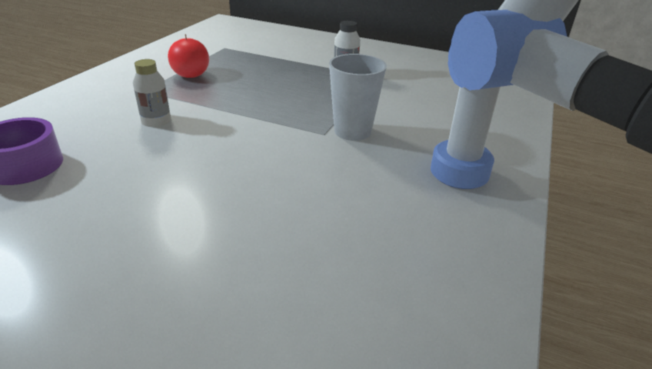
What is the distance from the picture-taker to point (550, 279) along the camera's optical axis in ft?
4.312

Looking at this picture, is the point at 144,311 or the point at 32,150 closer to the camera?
the point at 144,311

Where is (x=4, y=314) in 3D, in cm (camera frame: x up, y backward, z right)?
(-11.9, -42.7, -29.3)

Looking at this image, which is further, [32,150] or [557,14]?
[32,150]

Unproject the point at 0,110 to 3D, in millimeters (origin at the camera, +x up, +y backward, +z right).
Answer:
(119, -751, -520)

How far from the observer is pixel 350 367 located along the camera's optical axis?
39.5 centimetres

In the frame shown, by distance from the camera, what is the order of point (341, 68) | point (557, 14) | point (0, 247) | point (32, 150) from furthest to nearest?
point (341, 68)
point (32, 150)
point (0, 247)
point (557, 14)

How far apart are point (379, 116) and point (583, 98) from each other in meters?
0.461

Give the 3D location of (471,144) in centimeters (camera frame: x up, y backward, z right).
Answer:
(5.1, -59.0, 18.3)

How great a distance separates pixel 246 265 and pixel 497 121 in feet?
1.658

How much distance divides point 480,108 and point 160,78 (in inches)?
18.00

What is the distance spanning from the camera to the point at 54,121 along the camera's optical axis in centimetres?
72.8

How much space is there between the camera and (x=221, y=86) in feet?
2.795

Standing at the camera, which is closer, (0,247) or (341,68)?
(0,247)

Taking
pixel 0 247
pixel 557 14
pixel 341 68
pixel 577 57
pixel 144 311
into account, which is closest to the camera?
pixel 577 57

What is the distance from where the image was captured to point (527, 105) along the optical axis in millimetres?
832

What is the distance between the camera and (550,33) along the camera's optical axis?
0.351 m

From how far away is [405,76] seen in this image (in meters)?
0.924

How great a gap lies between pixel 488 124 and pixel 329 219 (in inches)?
9.05

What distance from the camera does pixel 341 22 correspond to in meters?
0.863

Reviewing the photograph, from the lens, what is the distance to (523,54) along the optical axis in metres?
0.351

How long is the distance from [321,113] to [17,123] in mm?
434

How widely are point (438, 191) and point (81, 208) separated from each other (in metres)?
0.439
